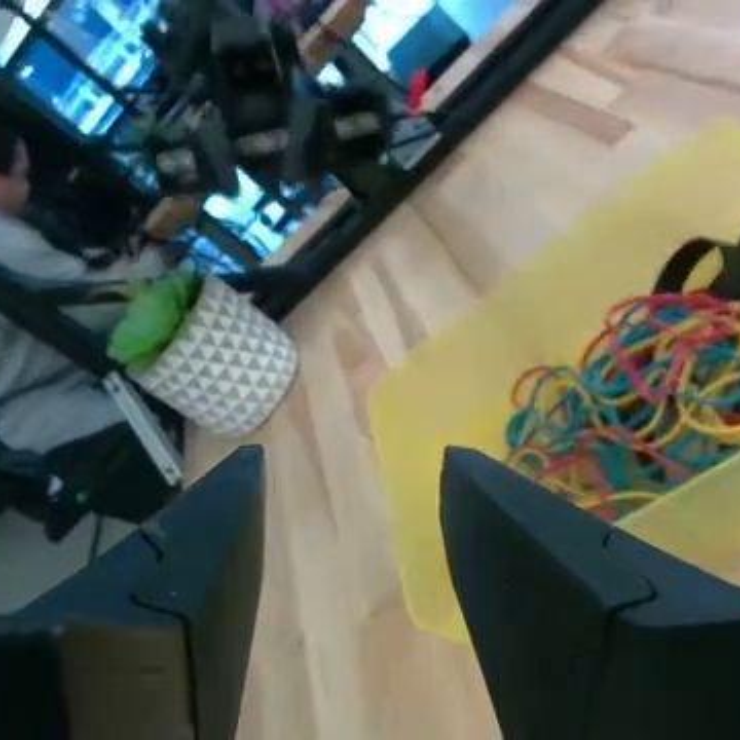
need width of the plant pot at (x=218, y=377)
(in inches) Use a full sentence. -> From the image, the width of the plant pot at (x=218, y=377) is estimated at 4.8 inches.
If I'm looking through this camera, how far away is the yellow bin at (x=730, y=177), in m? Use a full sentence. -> Relative to the camera, the yellow bin at (x=730, y=177) sits at a depth of 0.358 meters.
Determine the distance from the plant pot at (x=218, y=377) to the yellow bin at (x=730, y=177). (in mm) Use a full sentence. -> In the real scene, the plant pot at (x=218, y=377) and the yellow bin at (x=730, y=177) are separated by 429 millimeters, point to point.
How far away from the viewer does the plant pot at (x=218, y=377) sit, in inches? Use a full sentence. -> From where the picture was taken, the plant pot at (x=218, y=377) is about 25.0 inches away.
